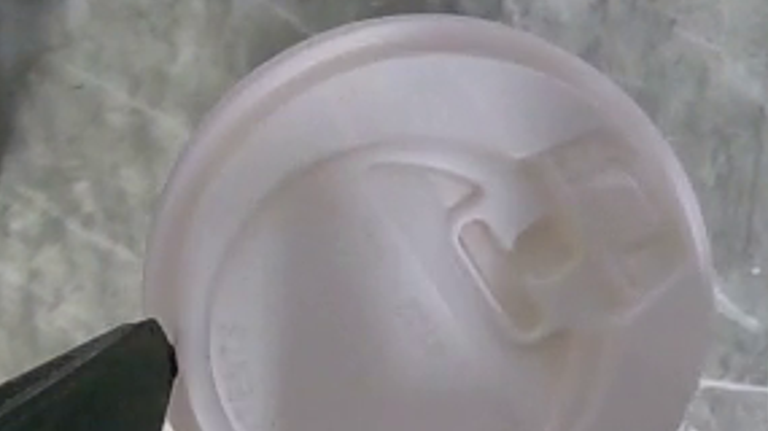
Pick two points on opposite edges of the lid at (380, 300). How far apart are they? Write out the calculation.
Real size ≈ 8.0 cm
Edge pixels: (177, 342), (705, 234)
Size in pixels = √((705 - 177)² + (342 - 234)²) = 539 px
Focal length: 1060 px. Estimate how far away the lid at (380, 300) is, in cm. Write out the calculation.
Depth = focal length · real size / size in pixels = 1060 · 8.0 / 539 = 15.7 cm
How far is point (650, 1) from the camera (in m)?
0.282
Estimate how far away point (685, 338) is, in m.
0.160
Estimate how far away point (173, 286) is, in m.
0.153
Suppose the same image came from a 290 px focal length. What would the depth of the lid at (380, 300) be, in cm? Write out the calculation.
Depth = focal length · real size / size in pixels = 290 · 8.0 / 539 = 4.3 cm
